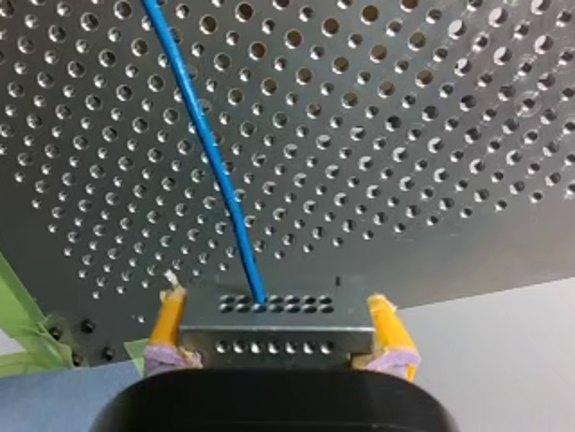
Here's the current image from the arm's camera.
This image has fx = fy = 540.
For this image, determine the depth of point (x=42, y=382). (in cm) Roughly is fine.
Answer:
Approx. 55 cm
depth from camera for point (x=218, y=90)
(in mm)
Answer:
Approx. 303 mm
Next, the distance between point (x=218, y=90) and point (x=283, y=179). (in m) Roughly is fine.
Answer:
Approx. 0.07 m
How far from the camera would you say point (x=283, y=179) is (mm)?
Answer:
Approx. 330 mm
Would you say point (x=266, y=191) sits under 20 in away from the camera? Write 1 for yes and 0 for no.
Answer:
1
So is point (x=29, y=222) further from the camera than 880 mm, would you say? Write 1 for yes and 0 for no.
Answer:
0
